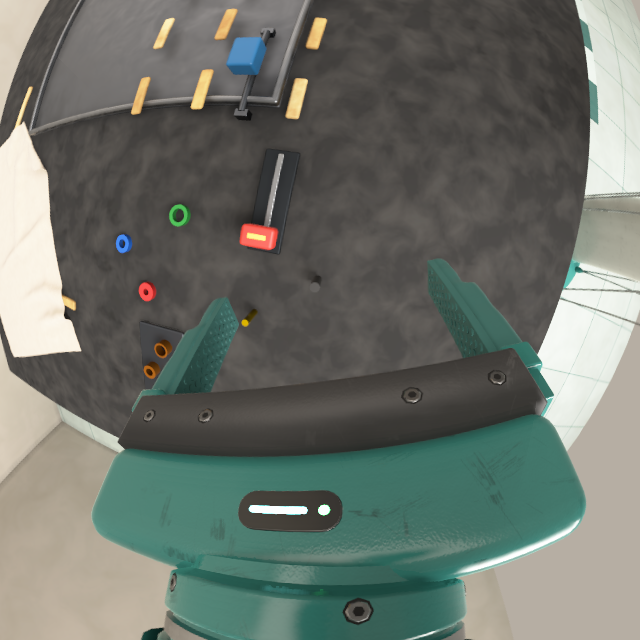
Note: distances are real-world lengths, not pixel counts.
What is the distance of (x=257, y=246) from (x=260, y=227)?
24mm

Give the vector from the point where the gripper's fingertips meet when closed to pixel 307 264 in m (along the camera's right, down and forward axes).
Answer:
(-0.022, -0.065, 0.249)

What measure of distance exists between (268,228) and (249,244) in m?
0.032

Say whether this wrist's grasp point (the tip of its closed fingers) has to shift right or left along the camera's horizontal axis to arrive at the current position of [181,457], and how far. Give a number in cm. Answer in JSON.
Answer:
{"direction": "left", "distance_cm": 3.6}

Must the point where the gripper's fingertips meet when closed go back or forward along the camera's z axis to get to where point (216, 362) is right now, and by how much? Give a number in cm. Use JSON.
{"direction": "back", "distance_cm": 2.2}

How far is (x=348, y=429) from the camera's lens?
5.5cm

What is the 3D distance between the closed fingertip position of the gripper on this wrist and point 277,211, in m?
0.264

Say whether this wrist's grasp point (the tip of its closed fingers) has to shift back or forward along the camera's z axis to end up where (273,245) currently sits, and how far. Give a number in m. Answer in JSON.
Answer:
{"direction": "forward", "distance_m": 0.194}

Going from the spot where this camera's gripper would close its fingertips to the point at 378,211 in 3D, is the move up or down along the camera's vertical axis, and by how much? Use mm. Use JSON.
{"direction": "up", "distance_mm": 137}

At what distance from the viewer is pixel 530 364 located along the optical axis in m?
0.067

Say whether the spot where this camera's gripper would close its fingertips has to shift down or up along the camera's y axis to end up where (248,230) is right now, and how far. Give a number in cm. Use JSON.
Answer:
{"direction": "up", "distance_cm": 9.8}

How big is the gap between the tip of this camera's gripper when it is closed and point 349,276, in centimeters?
25.9

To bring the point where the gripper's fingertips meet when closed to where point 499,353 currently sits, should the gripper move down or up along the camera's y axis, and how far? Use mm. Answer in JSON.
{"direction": "down", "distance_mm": 23}

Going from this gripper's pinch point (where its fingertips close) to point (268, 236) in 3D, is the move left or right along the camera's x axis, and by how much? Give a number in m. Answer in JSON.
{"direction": "left", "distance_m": 0.067}

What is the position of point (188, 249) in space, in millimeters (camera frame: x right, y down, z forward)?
(-206, -111, 402)

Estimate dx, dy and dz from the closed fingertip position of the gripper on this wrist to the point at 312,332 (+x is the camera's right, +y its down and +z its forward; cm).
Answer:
(-1.5, 3.4, 28.4)

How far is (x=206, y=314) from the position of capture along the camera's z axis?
14.1cm

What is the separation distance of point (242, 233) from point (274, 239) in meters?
0.042

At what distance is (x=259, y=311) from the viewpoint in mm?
430

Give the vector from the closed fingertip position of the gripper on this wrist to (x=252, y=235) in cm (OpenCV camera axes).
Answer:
(-8.8, -9.1, 18.4)
